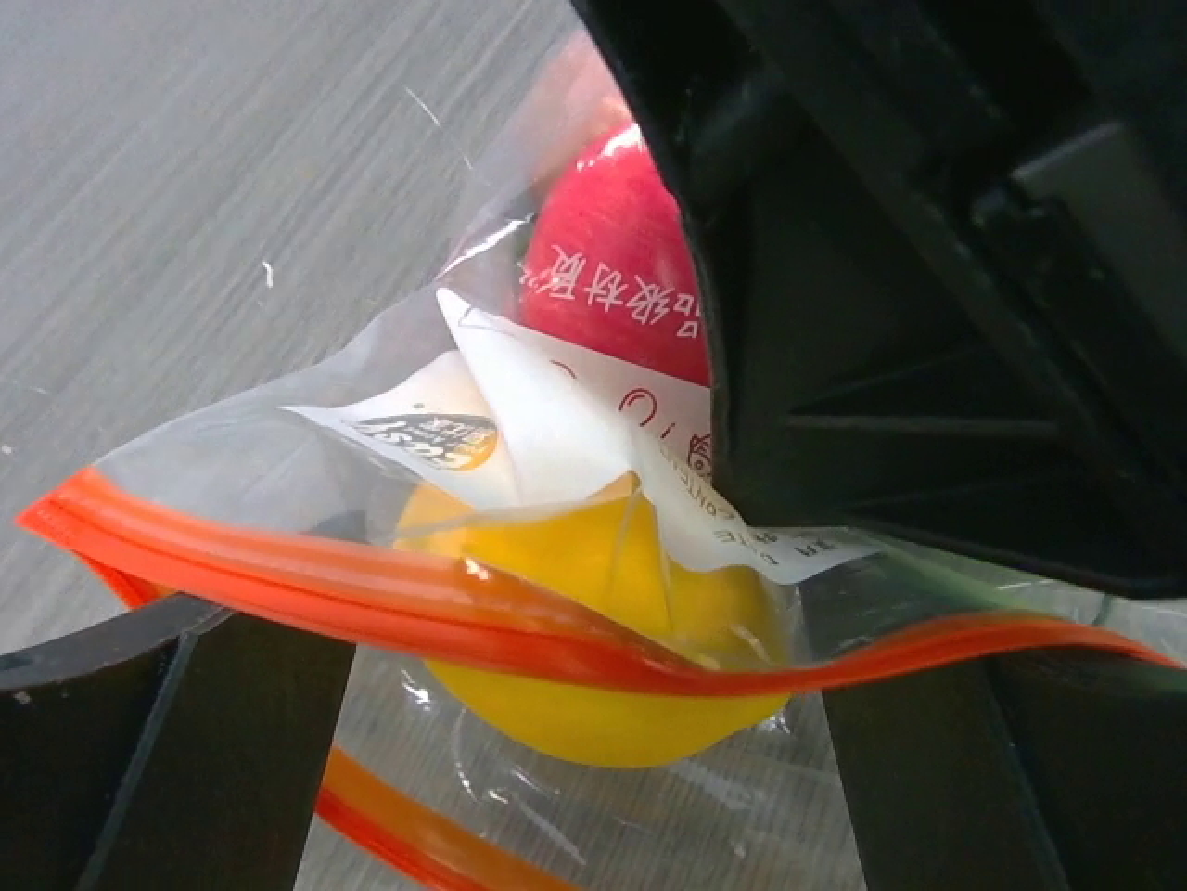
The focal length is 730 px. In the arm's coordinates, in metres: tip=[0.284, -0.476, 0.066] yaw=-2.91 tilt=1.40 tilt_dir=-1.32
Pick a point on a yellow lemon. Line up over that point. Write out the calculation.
Yellow lemon: at (599, 555)
Where the gripper would land: (582, 531)
Gap right in the image ≈ 0.008 m
Gap up in the image ≈ -0.018 m
Image right, in the arm's axes = (cos(yaw), sin(yaw)) = (cos(-2.91), sin(-2.91)) = (-0.973, -0.230)
Image up, in the arm's axes = (-sin(yaw), cos(yaw)) = (0.230, -0.973)
Move = gap right × image right + gap up × image up = 0.008 × (-0.973, -0.230) + (-0.018) × (0.230, -0.973) = (-0.012, 0.016) m
Target = tip + move = (0.284, -0.476) + (-0.012, 0.016) = (0.272, -0.460) m
Length of the move = √((-0.012)² + 0.016²) = 0.02000 m
Lined up already (within 0.02 m)? 0.02000 ≥ 0.02, so no
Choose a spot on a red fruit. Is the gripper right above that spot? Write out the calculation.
Red fruit: at (607, 264)
Where the gripper would land: (582, 531)
Gap right in the image ≈ 0.010 m
Gap up in the image ≈ 0.041 m
Image right, in the arm's axes = (cos(yaw), sin(yaw)) = (cos(-2.91), sin(-2.91)) = (-0.973, -0.230)
Image up, in the arm's axes = (-sin(yaw), cos(yaw)) = (0.230, -0.973)
Move = gap right × image right + gap up × image up = 0.010 × (-0.973, -0.230) + 0.041 × (0.230, -0.973) = (0.000, -0.042) m
Target = tip + move = (0.284, -0.476) + (0.000, -0.042) = (0.284, -0.518) m
Length of the move = √(0.000² + (-0.042)²) = 0.042 m
Lined up (within 0.02 m)? 0.042 ≥ 0.02, so no
